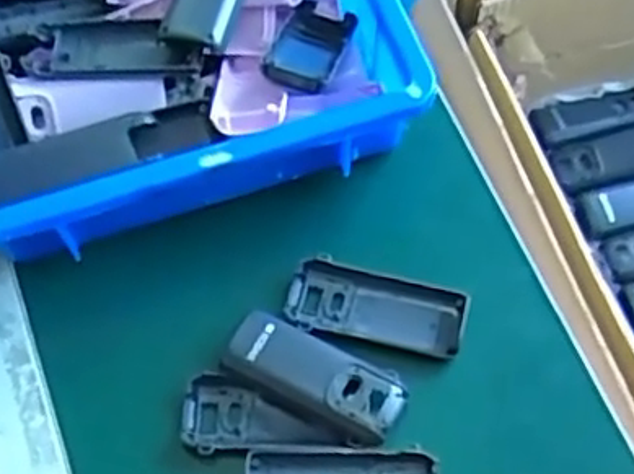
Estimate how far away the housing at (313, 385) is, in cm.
55.0
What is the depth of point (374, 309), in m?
0.571
